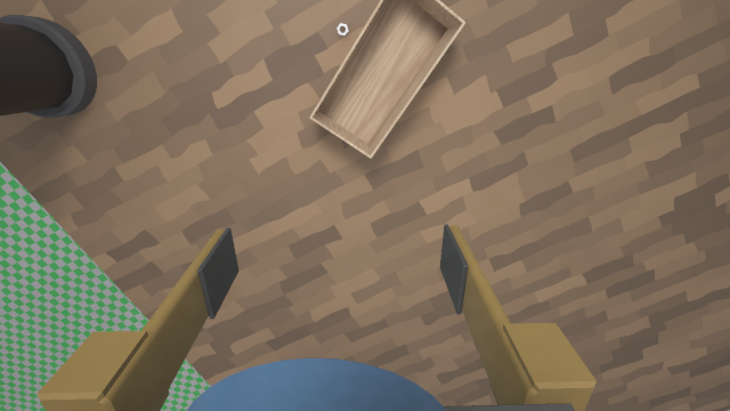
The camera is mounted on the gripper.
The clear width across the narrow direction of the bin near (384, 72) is 6.4 cm.
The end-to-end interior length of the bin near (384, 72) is 13.6 cm.
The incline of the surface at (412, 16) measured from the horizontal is 0 deg.
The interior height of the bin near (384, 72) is 5.1 cm.
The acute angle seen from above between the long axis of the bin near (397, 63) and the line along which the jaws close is 55 deg.
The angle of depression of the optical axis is 68 deg.
